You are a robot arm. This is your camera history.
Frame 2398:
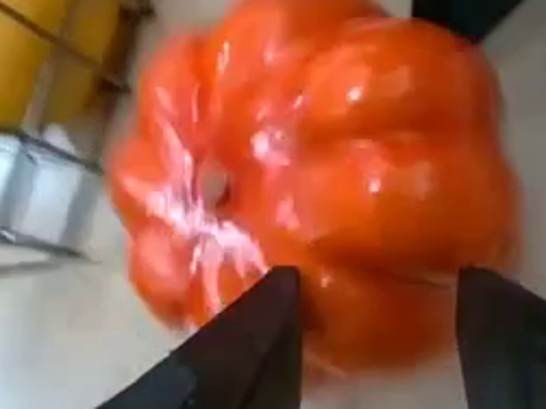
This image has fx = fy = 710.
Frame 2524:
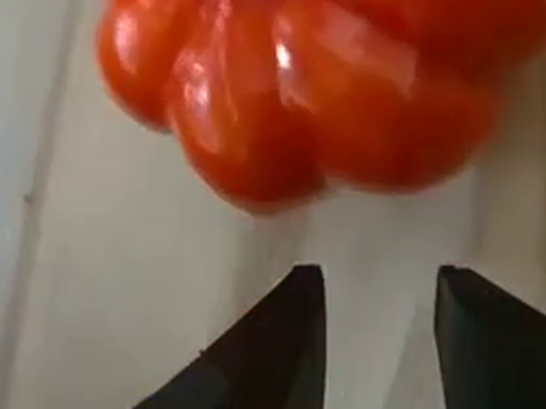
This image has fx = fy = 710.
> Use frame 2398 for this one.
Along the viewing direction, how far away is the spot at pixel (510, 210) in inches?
4.5 in
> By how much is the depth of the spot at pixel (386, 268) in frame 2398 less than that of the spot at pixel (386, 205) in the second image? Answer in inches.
1.6 in
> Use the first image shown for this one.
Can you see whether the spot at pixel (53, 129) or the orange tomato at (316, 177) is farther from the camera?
the spot at pixel (53, 129)
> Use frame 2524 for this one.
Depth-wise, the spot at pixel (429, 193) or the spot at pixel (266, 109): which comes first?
the spot at pixel (266, 109)
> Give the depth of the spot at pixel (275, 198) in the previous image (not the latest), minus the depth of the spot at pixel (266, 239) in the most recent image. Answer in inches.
-1.8 in
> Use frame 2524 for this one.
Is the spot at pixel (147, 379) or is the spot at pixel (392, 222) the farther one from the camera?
the spot at pixel (147, 379)
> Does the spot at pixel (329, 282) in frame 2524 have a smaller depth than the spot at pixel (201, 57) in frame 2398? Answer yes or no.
no
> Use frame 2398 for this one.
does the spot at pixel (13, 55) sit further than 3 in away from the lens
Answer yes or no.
yes
